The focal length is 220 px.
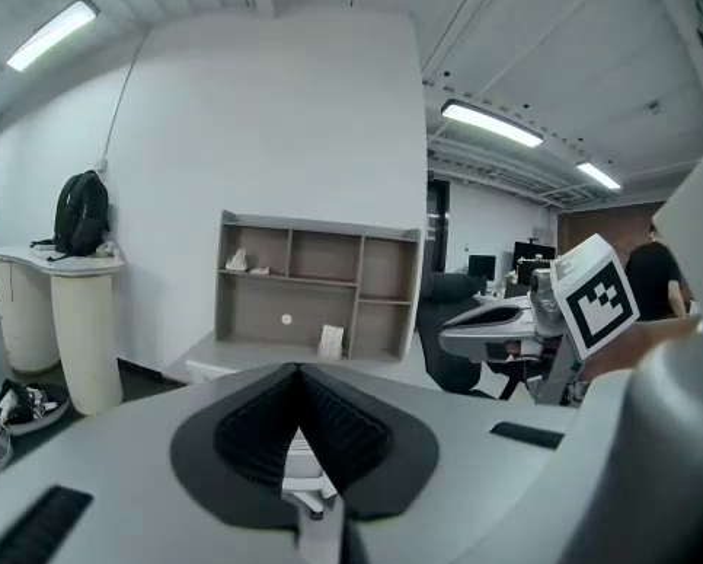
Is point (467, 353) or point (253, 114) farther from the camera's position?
point (253, 114)

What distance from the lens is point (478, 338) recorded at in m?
0.211

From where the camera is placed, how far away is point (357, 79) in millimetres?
937

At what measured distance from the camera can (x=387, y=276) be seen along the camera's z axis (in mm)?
1120

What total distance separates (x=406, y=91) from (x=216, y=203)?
1.244 metres

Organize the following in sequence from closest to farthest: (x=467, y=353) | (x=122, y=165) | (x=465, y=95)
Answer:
(x=467, y=353) < (x=122, y=165) < (x=465, y=95)

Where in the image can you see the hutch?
[315, 283]

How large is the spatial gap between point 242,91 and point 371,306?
1.372 meters

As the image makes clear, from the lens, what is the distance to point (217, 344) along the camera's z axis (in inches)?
34.25

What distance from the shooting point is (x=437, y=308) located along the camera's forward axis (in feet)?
4.260

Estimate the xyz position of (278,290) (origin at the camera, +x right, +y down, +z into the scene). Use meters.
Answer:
(-0.352, 0.048, 1.031)

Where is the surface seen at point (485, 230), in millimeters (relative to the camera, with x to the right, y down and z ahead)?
(2775, -966, 4259)

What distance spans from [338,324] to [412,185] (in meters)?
0.803

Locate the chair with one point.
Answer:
(306,467)

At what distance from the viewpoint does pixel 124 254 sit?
0.842m

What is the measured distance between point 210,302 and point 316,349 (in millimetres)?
599

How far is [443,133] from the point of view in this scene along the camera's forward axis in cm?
248.9

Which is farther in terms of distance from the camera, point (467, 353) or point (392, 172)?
point (392, 172)

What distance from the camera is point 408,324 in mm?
1067
